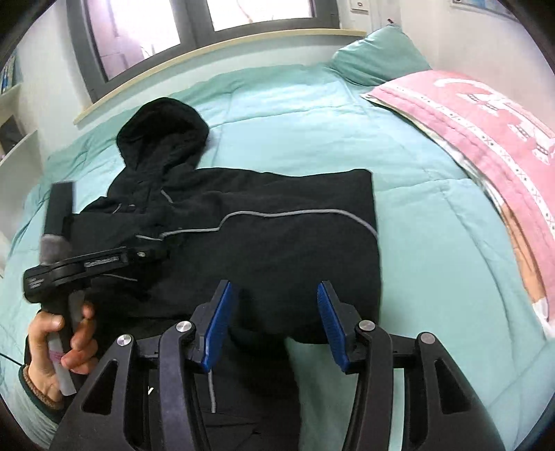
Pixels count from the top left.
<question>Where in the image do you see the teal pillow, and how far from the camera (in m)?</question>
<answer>(378, 59), 0.470 m</answer>
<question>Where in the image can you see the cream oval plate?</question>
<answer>not found</answer>
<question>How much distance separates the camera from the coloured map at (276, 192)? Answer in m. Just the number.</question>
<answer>not in frame</answer>
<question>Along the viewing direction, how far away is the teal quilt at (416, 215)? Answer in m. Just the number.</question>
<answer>0.249</answer>
